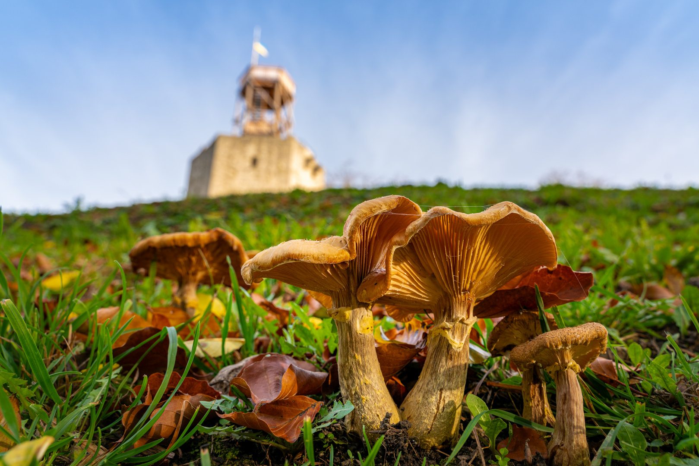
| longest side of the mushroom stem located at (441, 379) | 7 cm. |
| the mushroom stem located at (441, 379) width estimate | 2 cm. |
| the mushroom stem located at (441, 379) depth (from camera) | 19 cm. |
